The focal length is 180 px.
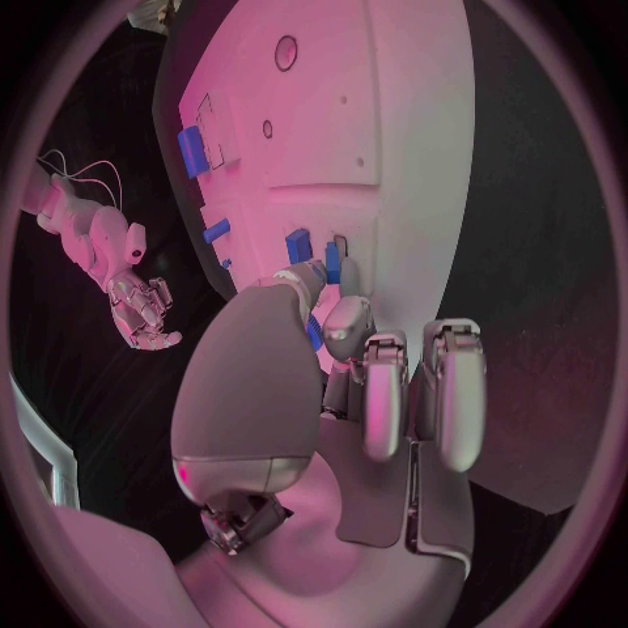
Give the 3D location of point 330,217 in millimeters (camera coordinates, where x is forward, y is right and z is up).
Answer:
(125, 10, 57)

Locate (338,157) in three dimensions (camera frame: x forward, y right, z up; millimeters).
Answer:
(96, 13, 79)

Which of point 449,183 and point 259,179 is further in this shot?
point 259,179

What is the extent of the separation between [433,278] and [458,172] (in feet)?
0.183

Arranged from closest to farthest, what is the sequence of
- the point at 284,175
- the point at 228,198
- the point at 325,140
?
the point at 325,140, the point at 284,175, the point at 228,198

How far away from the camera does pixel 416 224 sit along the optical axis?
0.093 m

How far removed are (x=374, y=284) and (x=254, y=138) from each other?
14.8 centimetres

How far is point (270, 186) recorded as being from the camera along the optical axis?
146 millimetres

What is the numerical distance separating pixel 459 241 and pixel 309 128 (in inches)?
4.35

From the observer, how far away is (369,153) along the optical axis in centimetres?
8.4

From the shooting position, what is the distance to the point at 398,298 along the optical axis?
0.428 ft

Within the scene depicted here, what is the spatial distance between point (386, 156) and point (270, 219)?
126 millimetres

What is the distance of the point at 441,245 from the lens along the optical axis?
8.9cm

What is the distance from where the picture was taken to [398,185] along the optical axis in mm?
88

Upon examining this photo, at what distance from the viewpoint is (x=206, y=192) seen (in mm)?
253

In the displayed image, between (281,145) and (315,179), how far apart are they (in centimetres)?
3.9

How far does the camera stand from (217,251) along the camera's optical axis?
0.315 metres

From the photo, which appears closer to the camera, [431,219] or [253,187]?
[431,219]

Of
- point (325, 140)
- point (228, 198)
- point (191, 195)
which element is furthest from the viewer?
point (191, 195)

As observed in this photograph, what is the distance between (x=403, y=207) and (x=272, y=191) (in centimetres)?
12.4

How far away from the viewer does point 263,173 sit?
14.2 cm

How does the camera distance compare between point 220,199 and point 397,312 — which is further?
point 220,199

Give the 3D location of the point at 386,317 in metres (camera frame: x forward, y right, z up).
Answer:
(0.148, 0.060, -0.002)
